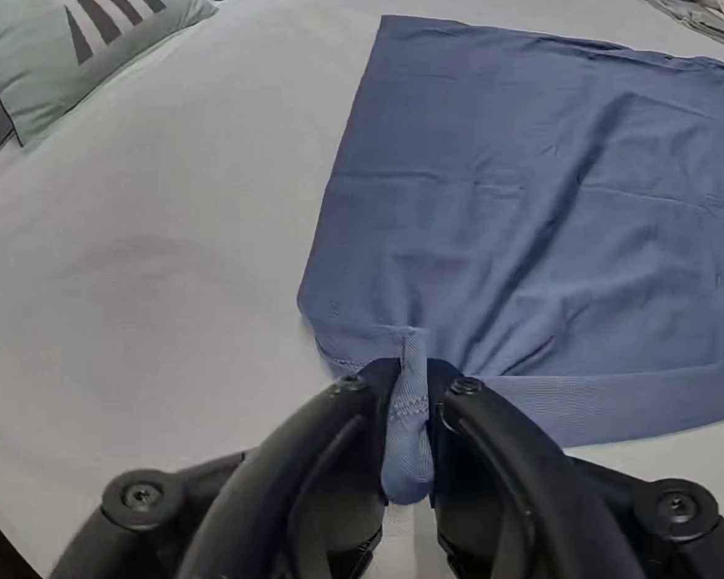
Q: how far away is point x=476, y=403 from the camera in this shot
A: 8.3 cm
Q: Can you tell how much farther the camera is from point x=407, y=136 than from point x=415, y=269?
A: 5.0 cm
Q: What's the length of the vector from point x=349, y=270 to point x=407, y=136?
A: 11.2 cm
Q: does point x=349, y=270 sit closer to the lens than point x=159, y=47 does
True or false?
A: true
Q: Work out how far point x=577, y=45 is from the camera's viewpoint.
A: 29.9 cm
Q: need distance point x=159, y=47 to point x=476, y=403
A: 60.3 cm
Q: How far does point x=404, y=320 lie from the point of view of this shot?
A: 16.1 cm
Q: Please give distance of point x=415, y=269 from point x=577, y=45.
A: 39.0 cm
